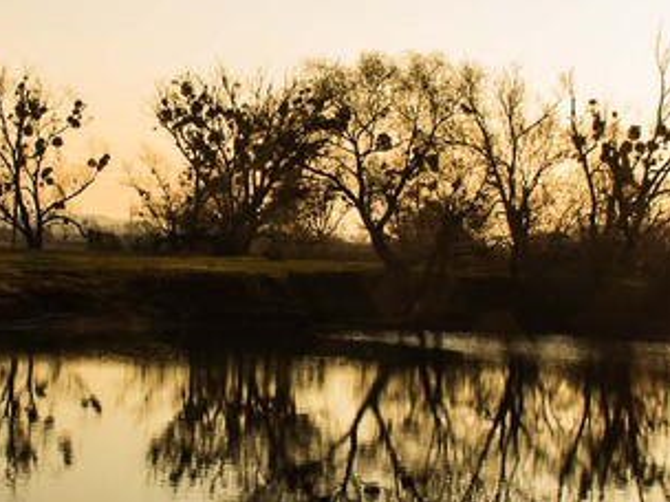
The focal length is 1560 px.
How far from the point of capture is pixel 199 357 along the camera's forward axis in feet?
127

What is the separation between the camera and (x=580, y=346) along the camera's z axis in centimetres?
4747

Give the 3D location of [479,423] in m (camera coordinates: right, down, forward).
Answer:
(2.35, 2.85, 26.01)

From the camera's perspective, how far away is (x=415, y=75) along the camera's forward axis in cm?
6555

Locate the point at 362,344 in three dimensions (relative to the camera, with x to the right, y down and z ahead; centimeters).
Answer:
(76, 272, 4541)

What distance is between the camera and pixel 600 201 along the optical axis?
6299 centimetres

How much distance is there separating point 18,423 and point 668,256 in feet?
128

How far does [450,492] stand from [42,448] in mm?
5773

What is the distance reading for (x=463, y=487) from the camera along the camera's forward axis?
19246mm

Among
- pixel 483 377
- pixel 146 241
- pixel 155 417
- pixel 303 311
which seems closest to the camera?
pixel 155 417

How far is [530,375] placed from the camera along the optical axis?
3602cm

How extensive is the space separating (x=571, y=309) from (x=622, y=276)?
9.74 feet

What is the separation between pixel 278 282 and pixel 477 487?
38.3 metres

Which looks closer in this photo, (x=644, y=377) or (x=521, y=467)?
(x=521, y=467)

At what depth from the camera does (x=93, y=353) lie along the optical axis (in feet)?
128

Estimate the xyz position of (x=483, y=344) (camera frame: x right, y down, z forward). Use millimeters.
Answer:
(4326, 2781, 46715)

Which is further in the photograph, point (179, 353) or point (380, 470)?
point (179, 353)

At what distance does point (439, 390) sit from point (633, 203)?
31.5 m

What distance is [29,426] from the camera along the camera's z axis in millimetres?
23492

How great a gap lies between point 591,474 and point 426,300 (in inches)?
1452

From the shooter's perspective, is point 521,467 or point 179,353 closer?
point 521,467

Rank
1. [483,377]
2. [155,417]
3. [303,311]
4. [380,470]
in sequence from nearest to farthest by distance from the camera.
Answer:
[380,470] → [155,417] → [483,377] → [303,311]

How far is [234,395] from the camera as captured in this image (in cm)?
2954
